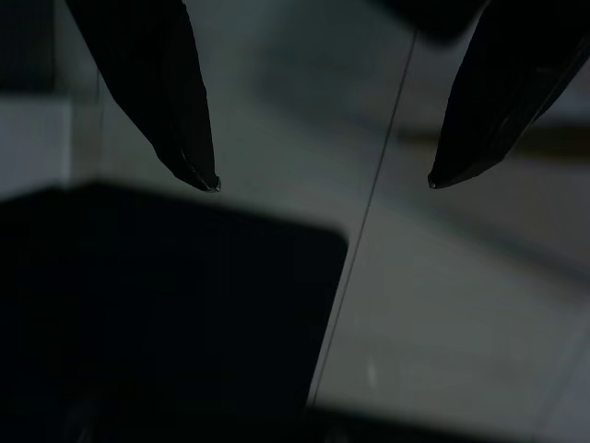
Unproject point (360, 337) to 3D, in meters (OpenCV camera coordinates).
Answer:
(0.153, 0.255, 0.861)

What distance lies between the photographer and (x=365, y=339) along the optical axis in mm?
862

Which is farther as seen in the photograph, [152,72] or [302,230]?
[302,230]

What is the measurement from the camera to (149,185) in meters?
0.763

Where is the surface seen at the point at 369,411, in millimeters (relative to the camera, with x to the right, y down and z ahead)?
(189, 468, 936)

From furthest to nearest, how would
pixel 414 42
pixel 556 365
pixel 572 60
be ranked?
pixel 556 365
pixel 414 42
pixel 572 60

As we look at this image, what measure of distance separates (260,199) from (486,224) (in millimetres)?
479

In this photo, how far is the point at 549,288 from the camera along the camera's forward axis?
80.9 cm

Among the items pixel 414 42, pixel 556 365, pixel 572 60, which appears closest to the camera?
pixel 572 60

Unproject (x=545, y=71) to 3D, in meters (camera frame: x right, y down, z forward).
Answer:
(0.048, -0.030, 0.069)

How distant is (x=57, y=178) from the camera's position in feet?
2.401

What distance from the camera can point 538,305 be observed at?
0.819 m

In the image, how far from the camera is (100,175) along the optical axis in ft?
2.479

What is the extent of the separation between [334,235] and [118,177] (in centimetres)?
46.8

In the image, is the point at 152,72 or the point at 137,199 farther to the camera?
the point at 137,199

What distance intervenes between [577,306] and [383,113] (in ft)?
2.055

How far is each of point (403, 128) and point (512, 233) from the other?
1.095 ft

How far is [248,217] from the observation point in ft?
2.540

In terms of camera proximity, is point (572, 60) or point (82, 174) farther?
point (82, 174)

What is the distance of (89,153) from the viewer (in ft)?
2.341

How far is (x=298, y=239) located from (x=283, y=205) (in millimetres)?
80

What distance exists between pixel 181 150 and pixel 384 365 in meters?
0.905

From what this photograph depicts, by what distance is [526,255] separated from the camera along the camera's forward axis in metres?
0.789
